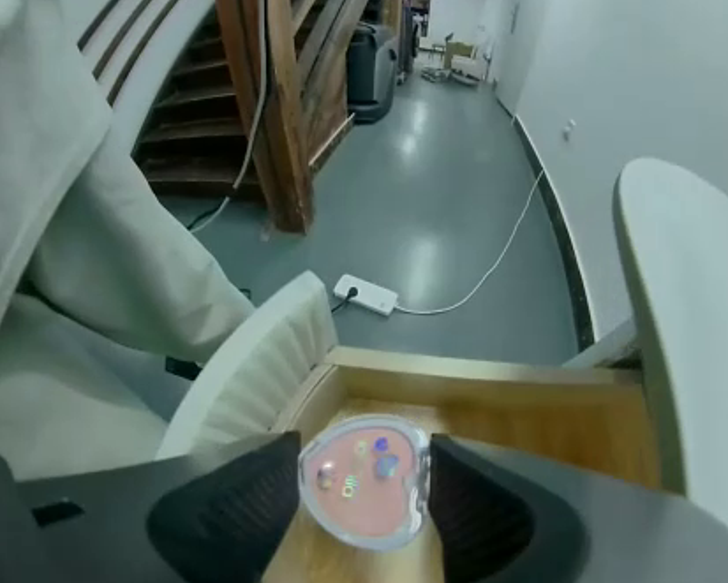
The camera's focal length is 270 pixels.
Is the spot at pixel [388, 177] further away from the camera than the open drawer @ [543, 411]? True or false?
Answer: True
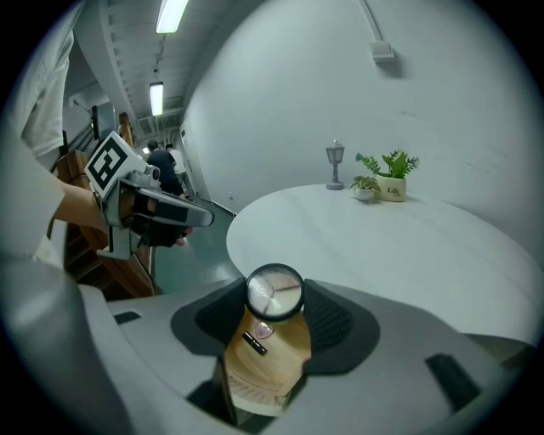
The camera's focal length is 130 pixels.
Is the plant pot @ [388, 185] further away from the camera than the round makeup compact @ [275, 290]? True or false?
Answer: True
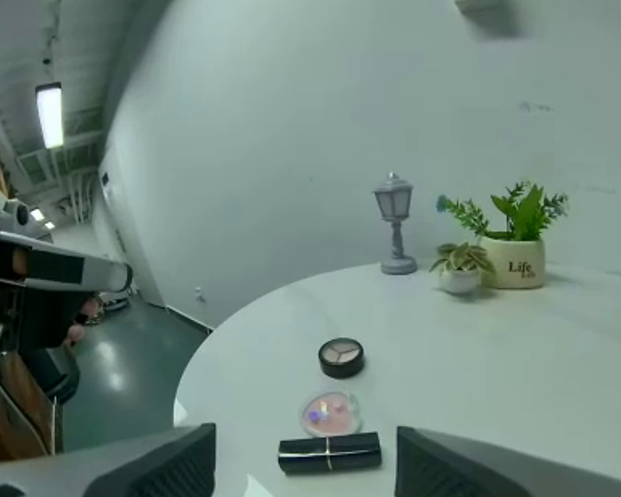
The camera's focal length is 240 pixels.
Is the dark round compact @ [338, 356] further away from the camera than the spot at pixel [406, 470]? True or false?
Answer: True
